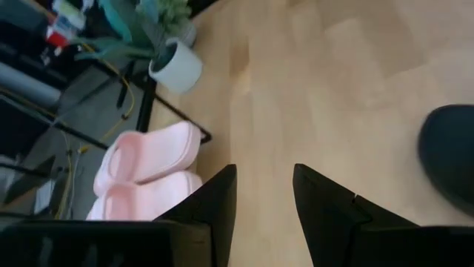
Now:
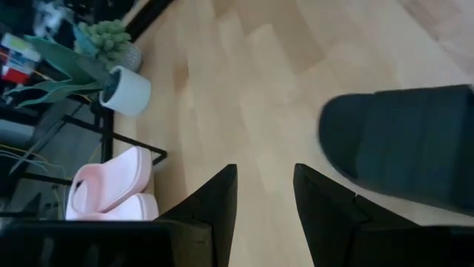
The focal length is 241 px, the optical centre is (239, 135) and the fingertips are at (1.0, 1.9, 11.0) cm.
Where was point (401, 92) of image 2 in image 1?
out of view
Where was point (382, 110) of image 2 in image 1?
out of view
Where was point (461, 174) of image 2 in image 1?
out of view
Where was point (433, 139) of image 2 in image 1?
out of view
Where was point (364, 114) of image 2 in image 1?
out of view
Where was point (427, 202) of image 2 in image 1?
out of view
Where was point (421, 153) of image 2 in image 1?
out of view
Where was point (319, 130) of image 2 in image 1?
[420, 141]
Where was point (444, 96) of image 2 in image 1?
out of view
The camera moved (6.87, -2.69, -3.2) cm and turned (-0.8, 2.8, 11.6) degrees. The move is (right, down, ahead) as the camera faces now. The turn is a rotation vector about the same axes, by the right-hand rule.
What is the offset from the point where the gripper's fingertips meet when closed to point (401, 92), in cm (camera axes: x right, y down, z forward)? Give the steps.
Same point in image 1: out of view, so can't triangulate
Depth ≈ 20.2 cm
Right of the camera ≈ 13.8 cm
Down from the camera ≈ -3.7 cm
Offset = (right, down, depth) - fingertips = (13.8, -3.7, 20.2) - (1.0, 1.9, 11.0) = (12.8, -5.6, 9.2) cm
Would closing now pinch that exact spot? no
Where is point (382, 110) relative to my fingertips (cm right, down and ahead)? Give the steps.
Same point in image 1: out of view, so can't triangulate
Depth ≈ 20.6 cm
Right of the camera ≈ 12.4 cm
Down from the camera ≈ -2.2 cm
Offset = (right, down, depth) - fingertips = (12.4, -2.2, 20.6) - (1.0, 1.9, 11.0) = (11.4, -4.1, 9.6) cm
Would closing now pinch that exact spot? no
